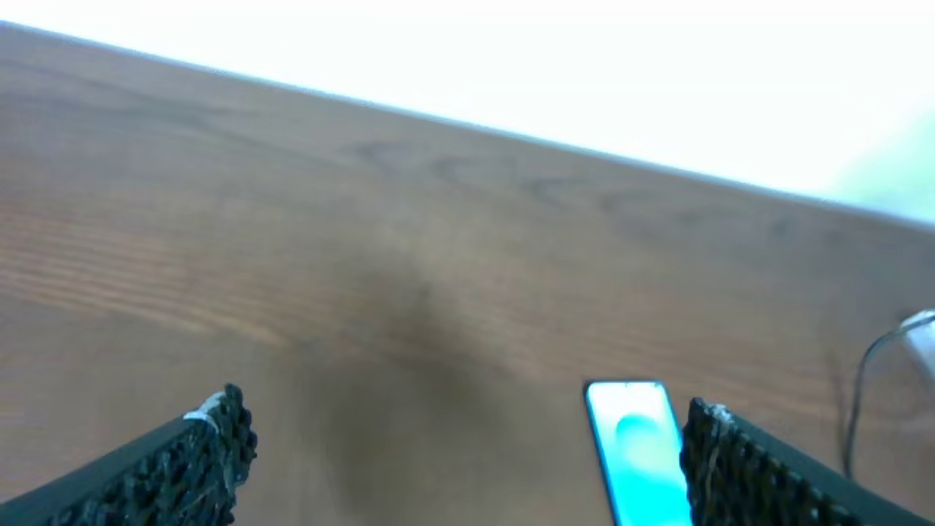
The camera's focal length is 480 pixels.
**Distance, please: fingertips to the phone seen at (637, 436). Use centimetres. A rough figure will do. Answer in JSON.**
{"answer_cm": 33}

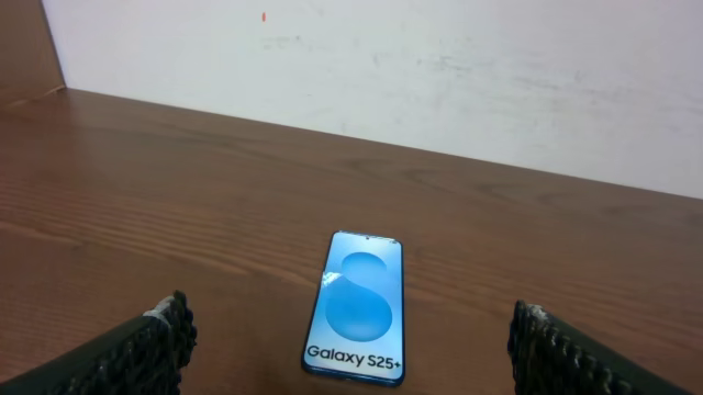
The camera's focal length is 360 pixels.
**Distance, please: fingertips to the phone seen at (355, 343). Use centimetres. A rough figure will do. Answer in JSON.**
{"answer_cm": 19}

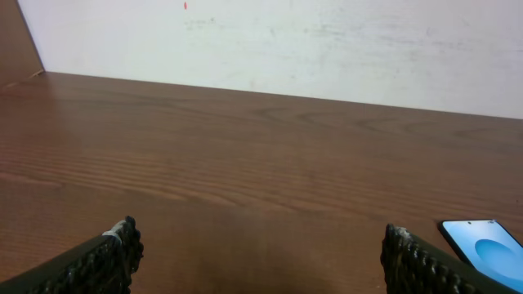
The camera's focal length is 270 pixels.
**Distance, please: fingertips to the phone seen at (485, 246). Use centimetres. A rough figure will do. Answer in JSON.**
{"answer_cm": 32}

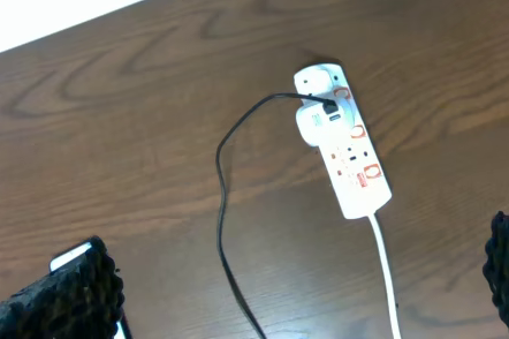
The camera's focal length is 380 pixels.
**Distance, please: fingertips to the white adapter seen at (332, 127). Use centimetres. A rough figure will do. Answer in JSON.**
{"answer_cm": 36}

